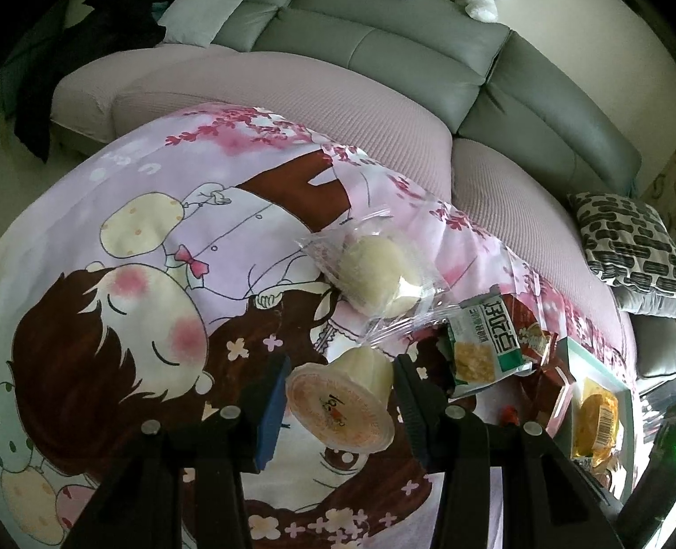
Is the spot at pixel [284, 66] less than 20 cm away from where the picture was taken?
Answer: no
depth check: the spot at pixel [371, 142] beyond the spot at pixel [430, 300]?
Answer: yes
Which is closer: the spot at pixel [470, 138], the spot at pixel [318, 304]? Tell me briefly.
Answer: Looks like the spot at pixel [318, 304].
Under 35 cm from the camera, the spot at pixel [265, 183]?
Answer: yes
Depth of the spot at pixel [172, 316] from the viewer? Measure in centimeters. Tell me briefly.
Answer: Approximately 13.4 cm.
